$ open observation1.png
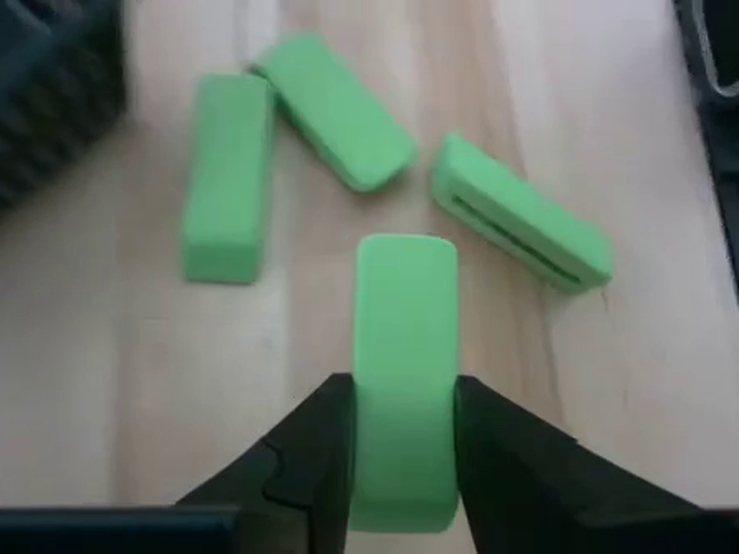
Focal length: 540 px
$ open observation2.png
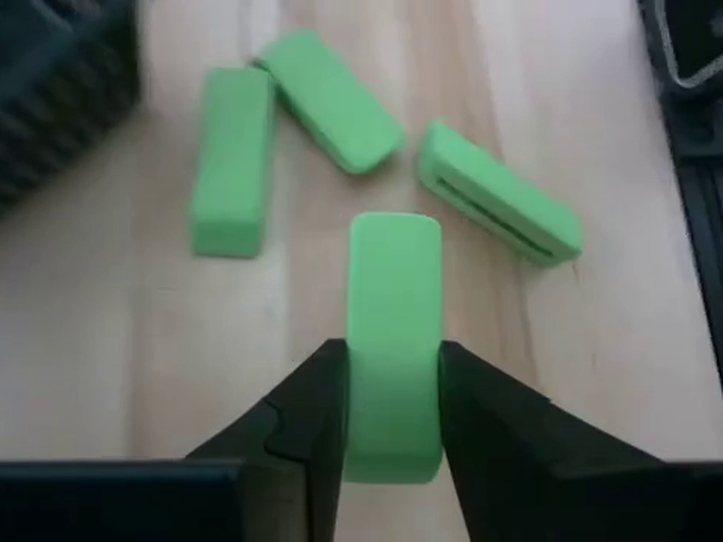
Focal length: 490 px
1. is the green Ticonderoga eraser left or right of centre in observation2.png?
Right.
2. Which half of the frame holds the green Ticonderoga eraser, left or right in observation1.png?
Right.
